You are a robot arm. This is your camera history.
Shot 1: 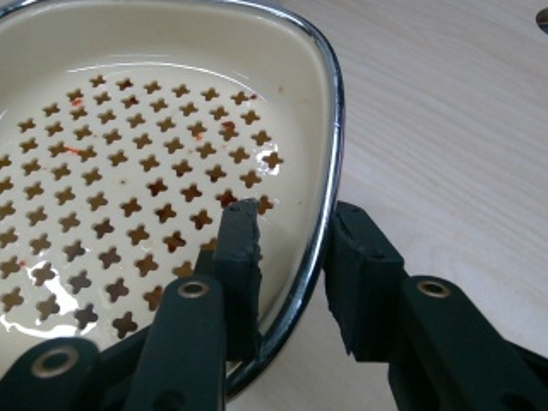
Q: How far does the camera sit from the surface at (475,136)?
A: 270 mm
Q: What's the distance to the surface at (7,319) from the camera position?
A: 98 mm
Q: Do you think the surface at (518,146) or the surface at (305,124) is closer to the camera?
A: the surface at (305,124)
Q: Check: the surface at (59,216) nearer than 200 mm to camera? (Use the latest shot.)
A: yes
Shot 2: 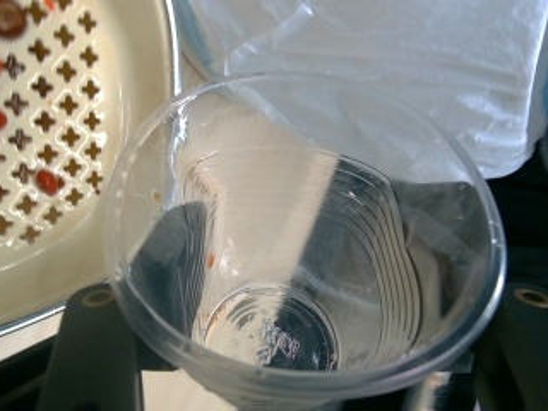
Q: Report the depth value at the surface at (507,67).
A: 165 mm
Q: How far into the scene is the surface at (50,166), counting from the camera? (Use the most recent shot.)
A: 142 mm
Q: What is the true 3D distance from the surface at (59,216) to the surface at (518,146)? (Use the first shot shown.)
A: 285 mm
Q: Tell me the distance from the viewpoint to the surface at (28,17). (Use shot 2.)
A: 124 mm
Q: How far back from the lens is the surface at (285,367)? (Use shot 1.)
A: 196 mm
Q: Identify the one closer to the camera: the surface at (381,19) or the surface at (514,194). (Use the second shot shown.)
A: the surface at (381,19)
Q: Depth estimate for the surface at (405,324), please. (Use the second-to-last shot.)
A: 65 mm
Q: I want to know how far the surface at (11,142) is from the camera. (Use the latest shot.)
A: 129 mm
